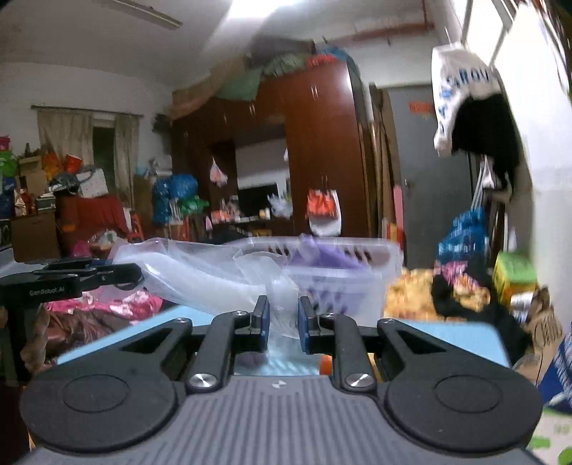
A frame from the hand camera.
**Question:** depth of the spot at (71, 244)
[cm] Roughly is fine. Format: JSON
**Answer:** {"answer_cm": 224}

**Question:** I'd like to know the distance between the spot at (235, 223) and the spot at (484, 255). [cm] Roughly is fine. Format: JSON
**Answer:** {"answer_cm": 261}

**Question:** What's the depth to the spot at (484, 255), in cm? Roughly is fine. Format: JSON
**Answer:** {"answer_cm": 121}

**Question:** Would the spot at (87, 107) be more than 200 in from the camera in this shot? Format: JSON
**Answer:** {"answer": false}

